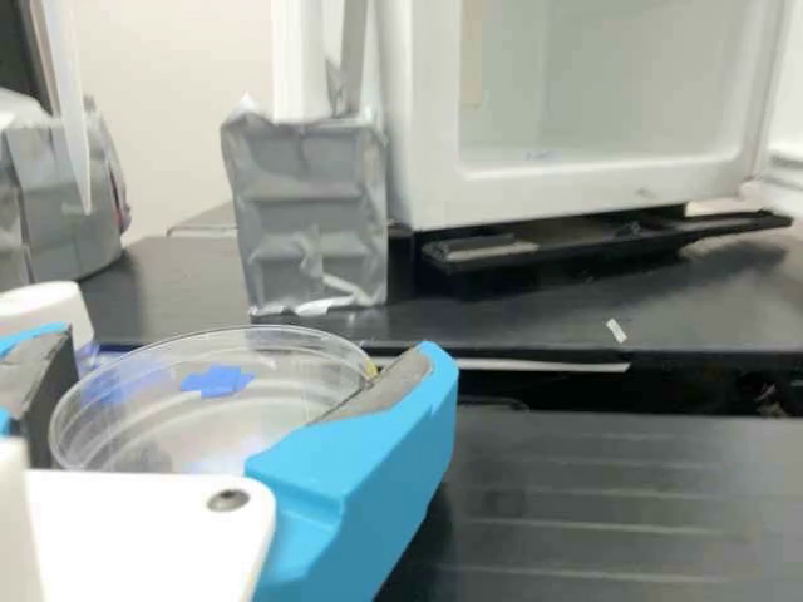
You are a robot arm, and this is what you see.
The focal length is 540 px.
How much jaw opening does the silver-wrapped block seen at (309, 218) require? Answer: My estimate is 89 mm.
Checking: how far is the silver-wrapped block seen at (309, 218) from my camera right now? Answer: Depth: 326 mm.
